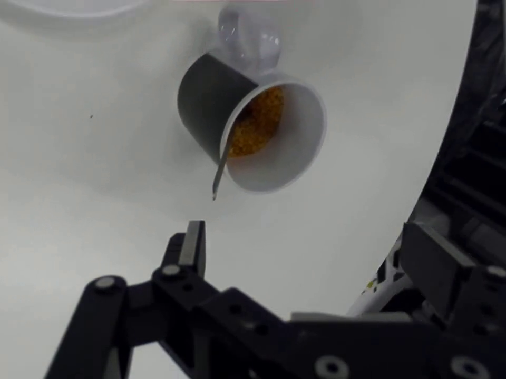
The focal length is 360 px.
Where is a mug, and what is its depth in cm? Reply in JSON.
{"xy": [234, 72], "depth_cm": 25.4}
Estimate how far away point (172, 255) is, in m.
0.130
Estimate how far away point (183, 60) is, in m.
0.303
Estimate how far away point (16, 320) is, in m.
0.361
